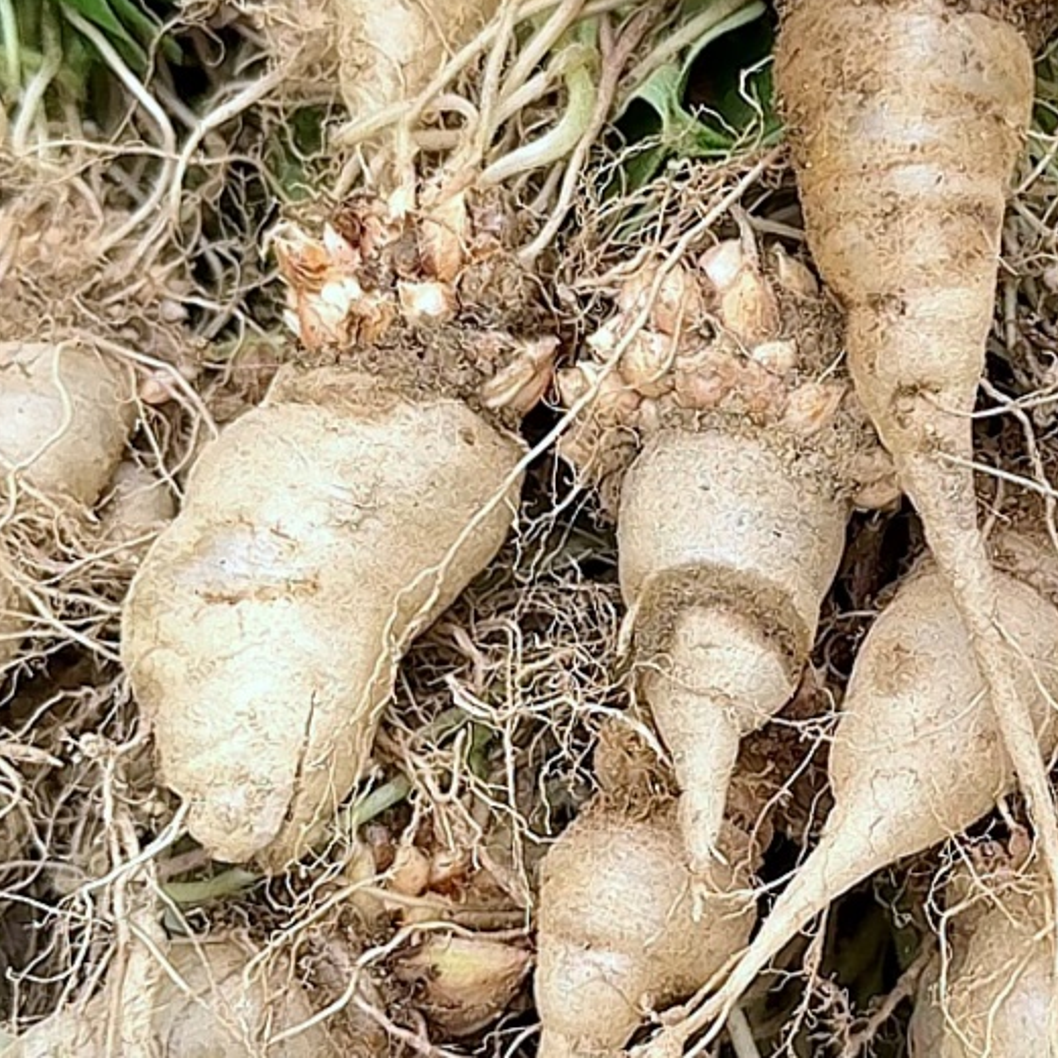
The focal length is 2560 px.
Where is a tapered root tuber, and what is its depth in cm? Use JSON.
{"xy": [304, 595], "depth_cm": 16.4}
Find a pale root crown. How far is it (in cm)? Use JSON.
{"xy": [721, 367], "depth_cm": 16.7}
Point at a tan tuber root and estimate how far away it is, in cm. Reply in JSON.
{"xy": [922, 123], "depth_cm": 16.0}
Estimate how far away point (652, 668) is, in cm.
16.3
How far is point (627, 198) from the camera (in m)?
0.173
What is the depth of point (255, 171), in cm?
19.2
